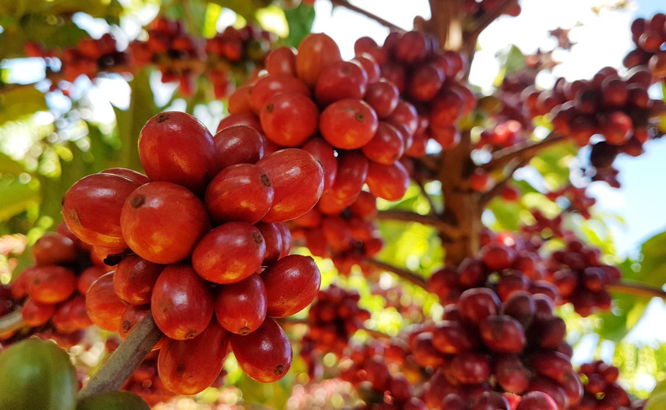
Tell me how far into the scene the cluster of coffee cherries at [200, 247] sits, measured from the camera. [metres] Answer: 0.107 meters
Now find how far the cluster of coffee cherries at [200, 247] is from the ripe coffee cherry at [163, 222]. [metres] Answer: 0.008 meters
I'd like to know the width of the cluster of coffee cherries at [200, 247]. [metres] Answer: 0.043 meters
